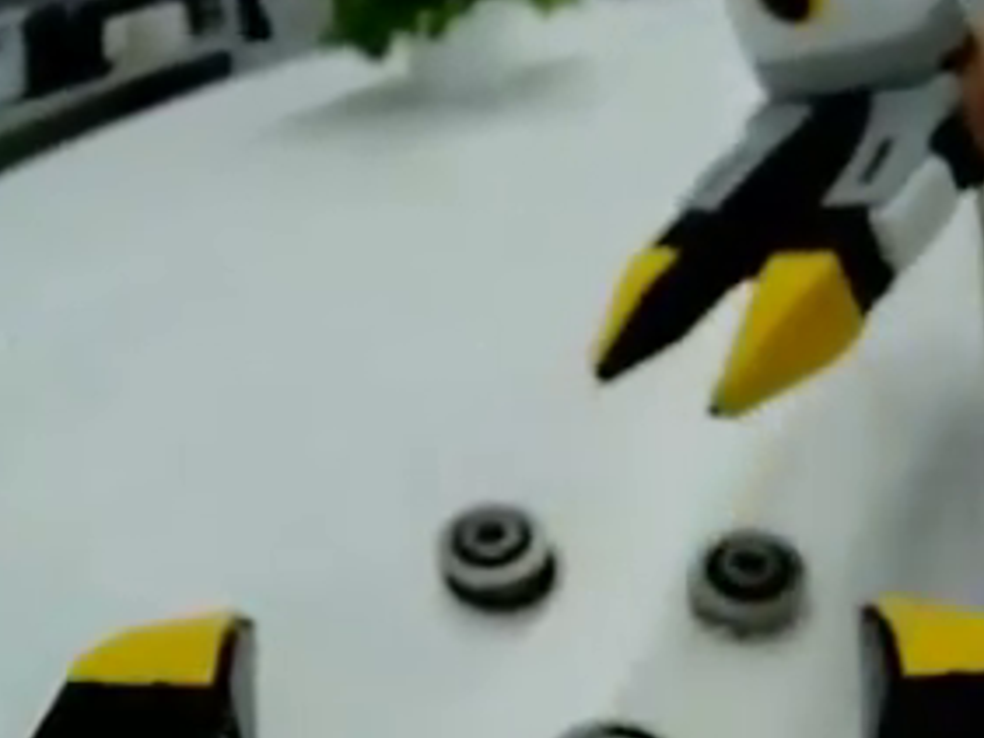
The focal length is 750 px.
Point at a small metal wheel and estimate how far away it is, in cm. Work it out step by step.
Pixel: (495, 561)
Endpoints: (442, 561), (555, 561)
Size in pixels = 555 - 442 = 113 px
Actual size ≈ 4.0 cm
Distance = focal length × actual size / size in pixels = 750 × 4.0 / 113 = 26.5 cm
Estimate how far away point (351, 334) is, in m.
0.429
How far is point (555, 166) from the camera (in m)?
0.663
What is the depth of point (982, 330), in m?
0.377
